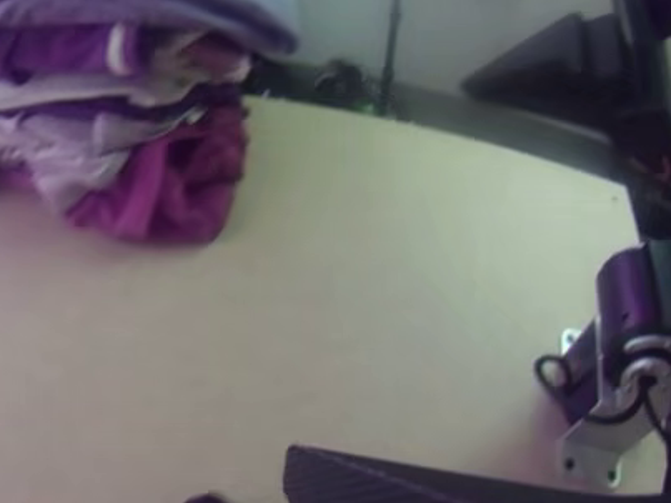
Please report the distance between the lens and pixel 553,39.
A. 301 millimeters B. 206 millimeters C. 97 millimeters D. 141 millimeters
B
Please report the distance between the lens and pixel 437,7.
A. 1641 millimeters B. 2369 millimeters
A
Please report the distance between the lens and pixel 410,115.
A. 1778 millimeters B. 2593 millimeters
A
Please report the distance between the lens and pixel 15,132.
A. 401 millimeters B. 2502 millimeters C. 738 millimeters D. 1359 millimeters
A
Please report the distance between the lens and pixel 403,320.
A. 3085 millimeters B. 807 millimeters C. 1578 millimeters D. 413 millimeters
D
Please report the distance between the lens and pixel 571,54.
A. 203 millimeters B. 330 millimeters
A
